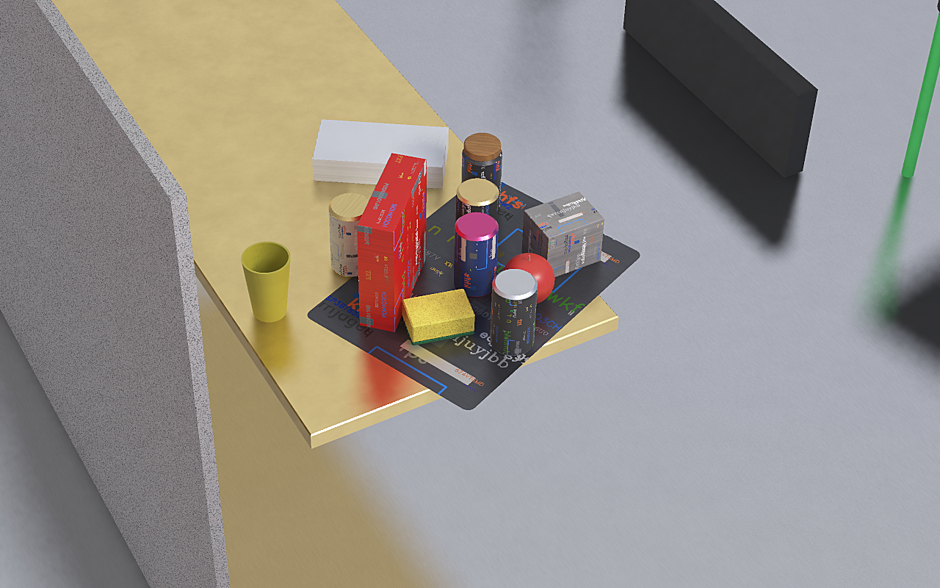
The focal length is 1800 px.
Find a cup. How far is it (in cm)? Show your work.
Position in the image: (267, 279)
Opposite edges: (262, 242), (279, 319)
Apparent size = sqrt((279 - 262)**2 + (319 - 242)**2) = 79 px
Real size ~ 11.9 cm
Depth = focal length * real size / apparent size = 1800 * 11.9 / 79 = 271.1 cm
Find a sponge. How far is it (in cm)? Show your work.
Position in the image: (438, 317)
Opposite edges: (404, 323), (472, 310)
Apparent size = sqrt((472 - 404)**2 + (323 - 310)**2) = 69 px
Real size ~ 10.5 cm
Depth = focal length * real size / apparent size = 1800 * 10.5 / 69 = 273.9 cm
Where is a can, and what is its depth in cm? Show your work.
Position in the image: (475, 253)
Opposite edges: (474, 296), (477, 212)
Apparent size = sqrt((477 - 474)**2 + (296 - 212)**2) = 84 px
Real size ~ 13.2 cm
Depth = focal length * real size / apparent size = 1800 * 13.2 / 84 = 282.9 cm
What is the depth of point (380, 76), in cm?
319.3
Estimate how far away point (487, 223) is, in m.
2.719
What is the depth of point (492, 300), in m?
2.637
